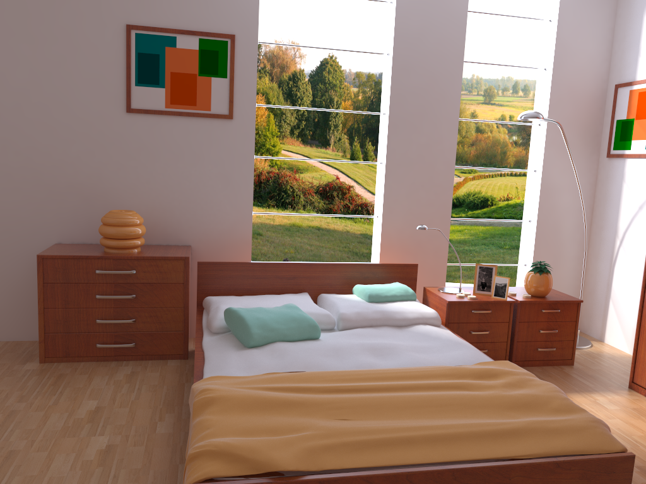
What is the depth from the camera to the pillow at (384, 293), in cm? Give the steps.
Edge pixels: (353, 294), (414, 291)
True size across the line of sight ≈ 37.2 cm
Size in the image = √((414 - 353)² + (294 - 291)²) = 61 px
Focal length ≈ 560 px
Depth = focal length · true size / size in the image = 560 · 37.2 / 61 = 341.5 cm
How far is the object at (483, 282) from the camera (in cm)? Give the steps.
Edge pixels: (486, 264), (483, 294)
True size across the line of sight ≈ 19.2 cm
Size in the image = √((486 - 483)² + (294 - 264)²) = 30 px
Depth = focal length · true size / size in the image = 560 · 19.2 / 30 = 358.4 cm
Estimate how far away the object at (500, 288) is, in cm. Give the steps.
Edge pixels: (503, 276), (500, 298)
True size across the line of sight ≈ 13.5 cm
Size in the image = √((503 - 500)² + (298 - 276)²) = 22 px
Depth = focal length · true size / size in the image = 560 · 13.5 / 22 = 343.6 cm
